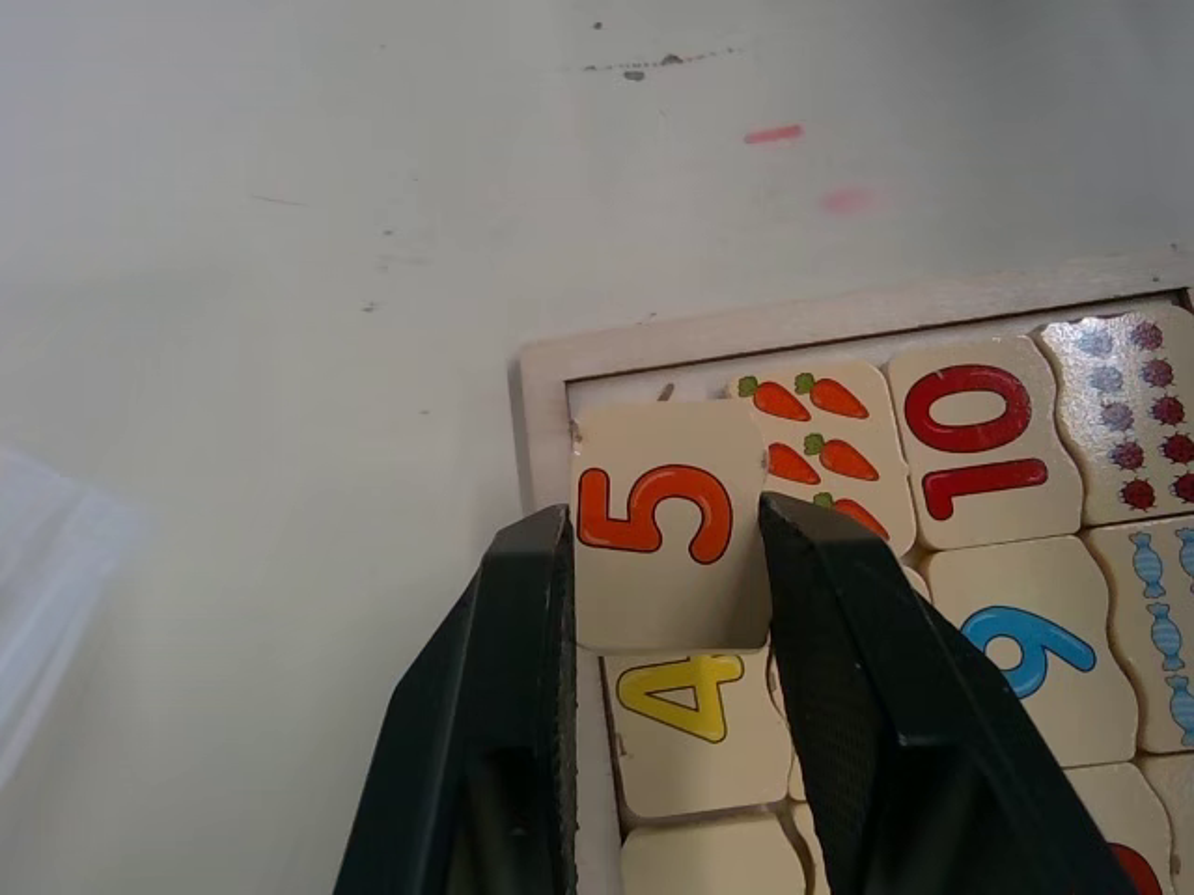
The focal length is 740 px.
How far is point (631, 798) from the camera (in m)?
0.119
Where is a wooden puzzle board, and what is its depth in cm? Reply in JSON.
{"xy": [1071, 293], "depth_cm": 13.3}
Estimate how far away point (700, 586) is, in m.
0.094
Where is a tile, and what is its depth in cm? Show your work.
Position in the image: (997, 480)
Edges: (967, 344), (1006, 541)
Span in pixels = sqrt((1006 - 967)^2 + (541 - 344)^2) = 201 px
Physical span: about 3.5 cm
Depth = focal length * physical span / span in pixels = 740 * 3.5 / 201 = 12.9 cm
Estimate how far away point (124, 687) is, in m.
0.138
